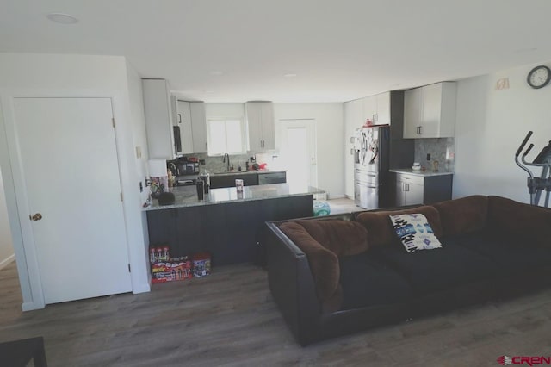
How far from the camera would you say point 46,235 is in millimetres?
2799

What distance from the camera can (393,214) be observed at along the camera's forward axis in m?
2.99

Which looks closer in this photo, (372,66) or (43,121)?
(43,121)

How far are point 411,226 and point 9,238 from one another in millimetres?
5434

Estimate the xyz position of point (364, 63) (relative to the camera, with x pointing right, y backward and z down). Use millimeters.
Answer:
(1027, -3291, -1384)

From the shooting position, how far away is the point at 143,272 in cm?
305

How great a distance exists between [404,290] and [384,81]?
10.9 feet

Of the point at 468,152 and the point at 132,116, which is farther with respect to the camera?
the point at 468,152

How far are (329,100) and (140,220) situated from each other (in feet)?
16.4

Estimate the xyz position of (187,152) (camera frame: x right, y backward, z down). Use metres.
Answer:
(-1.84, -5.96, -0.64)

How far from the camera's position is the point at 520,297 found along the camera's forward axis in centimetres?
268

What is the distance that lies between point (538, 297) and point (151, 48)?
4.23 m

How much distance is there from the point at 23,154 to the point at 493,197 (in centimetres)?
494

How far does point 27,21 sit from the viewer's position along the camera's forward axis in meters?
1.89

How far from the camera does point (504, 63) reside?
11.7ft

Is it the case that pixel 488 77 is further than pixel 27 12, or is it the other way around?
pixel 488 77

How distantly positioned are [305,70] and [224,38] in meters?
1.43

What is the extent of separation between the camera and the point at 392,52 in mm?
2895

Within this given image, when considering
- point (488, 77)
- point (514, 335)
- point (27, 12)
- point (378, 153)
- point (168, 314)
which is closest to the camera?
point (27, 12)

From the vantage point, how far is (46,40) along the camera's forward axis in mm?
2236

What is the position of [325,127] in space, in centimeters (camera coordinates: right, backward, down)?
(123, -710, -140)

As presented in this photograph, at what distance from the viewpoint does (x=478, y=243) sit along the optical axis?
2885 millimetres

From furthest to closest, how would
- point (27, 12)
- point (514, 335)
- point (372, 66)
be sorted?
point (372, 66)
point (514, 335)
point (27, 12)
